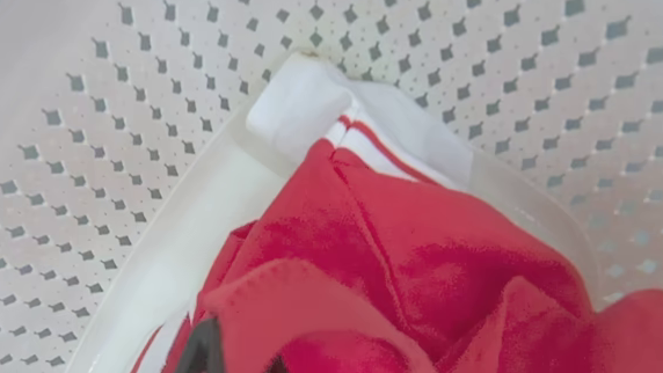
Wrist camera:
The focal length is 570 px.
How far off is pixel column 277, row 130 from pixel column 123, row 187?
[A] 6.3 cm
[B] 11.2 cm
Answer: A
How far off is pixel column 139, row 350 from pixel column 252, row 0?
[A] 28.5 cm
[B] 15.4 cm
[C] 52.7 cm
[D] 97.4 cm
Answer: B
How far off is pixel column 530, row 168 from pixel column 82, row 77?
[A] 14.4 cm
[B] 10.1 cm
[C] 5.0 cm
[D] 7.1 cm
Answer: A
